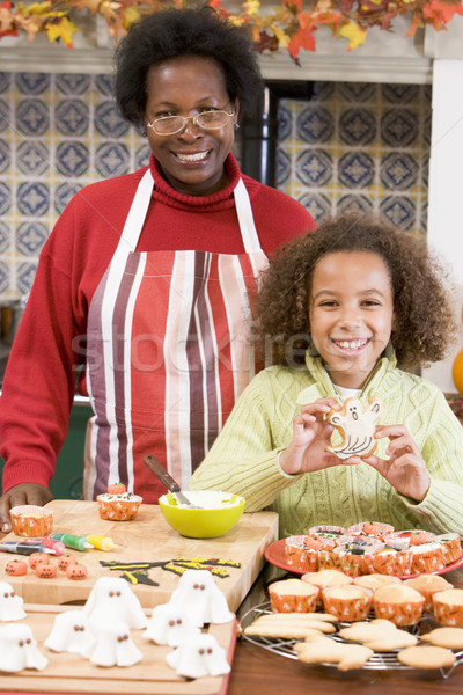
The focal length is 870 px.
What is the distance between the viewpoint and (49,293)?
165cm

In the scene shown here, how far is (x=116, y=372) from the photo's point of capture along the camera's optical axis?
1.64 metres

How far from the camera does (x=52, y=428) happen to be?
161 cm

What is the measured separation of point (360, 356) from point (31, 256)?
218 cm

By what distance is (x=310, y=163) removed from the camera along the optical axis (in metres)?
3.22

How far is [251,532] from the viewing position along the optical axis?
3.88ft

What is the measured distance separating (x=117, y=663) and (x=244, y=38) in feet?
4.13

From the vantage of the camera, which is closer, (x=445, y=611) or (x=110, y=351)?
(x=445, y=611)

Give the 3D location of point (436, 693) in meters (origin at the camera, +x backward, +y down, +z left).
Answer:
(-0.76, 0.30, -0.18)

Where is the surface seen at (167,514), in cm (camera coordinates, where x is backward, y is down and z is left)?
(-115, 22, 8)

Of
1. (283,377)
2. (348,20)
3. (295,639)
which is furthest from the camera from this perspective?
(348,20)

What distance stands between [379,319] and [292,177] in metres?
1.92

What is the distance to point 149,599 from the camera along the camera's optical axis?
944 mm

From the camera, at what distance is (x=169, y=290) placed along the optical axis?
1.62m

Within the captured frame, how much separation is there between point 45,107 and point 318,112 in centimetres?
101

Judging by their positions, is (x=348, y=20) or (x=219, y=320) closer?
(x=219, y=320)

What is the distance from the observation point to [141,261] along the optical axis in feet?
5.30

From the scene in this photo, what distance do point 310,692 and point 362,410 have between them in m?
0.47

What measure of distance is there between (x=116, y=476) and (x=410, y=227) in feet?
6.45

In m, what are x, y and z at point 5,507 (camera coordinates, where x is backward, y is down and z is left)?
(-1.31, 0.24, 0.34)

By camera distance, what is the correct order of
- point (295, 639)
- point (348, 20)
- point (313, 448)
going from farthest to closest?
1. point (348, 20)
2. point (313, 448)
3. point (295, 639)

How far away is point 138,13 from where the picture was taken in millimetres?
2488

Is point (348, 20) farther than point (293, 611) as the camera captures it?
Yes
